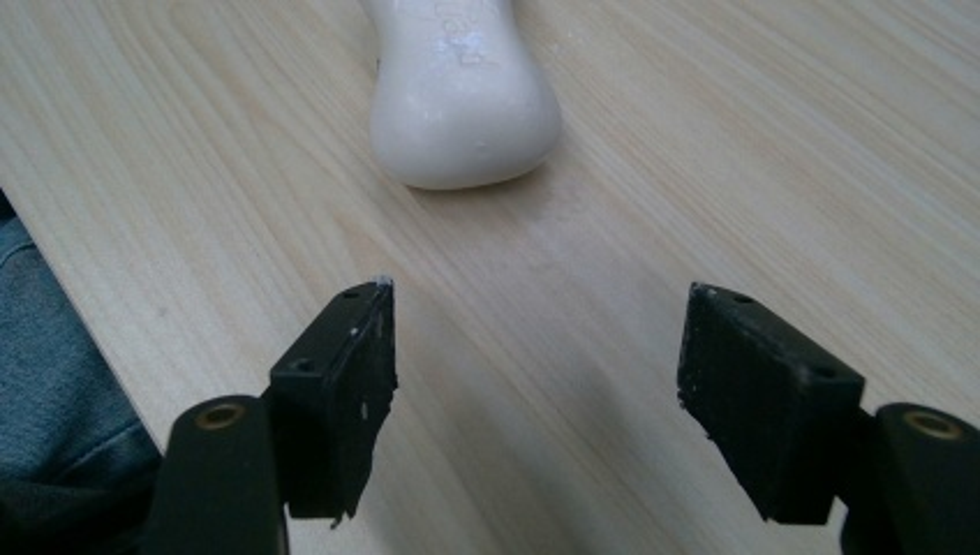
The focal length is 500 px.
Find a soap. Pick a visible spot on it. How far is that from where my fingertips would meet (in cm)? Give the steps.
Where the fingertips would meet: at (528, 306), depth: about 11.2 cm
Soap: at (463, 107), depth: about 12.4 cm
Ahead = object depth - fingertip depth = 12.4 - 11.2 = 1.2 cm
Right of the fingertips: about -1.5 cm
Down from the fingertips: about -4.8 cm
Total distance = sqrt(ahead^2 + right^2 + down^2) = sqrt(1.2^2 + (-1.5)^2 + (-4.8)^2) = 5.2 cm
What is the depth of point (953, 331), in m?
0.139
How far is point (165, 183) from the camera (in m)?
0.145
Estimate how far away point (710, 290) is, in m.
0.091
